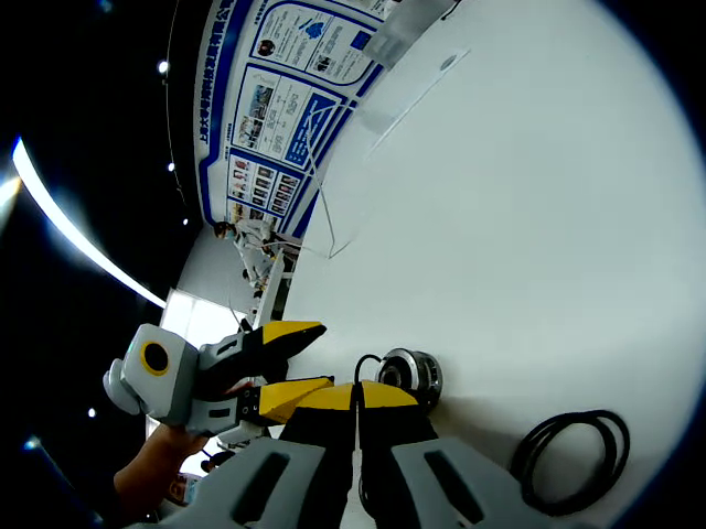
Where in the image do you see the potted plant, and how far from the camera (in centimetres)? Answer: I don't see the potted plant anywhere in the frame.
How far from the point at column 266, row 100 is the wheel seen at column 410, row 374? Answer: 259.3 centimeters
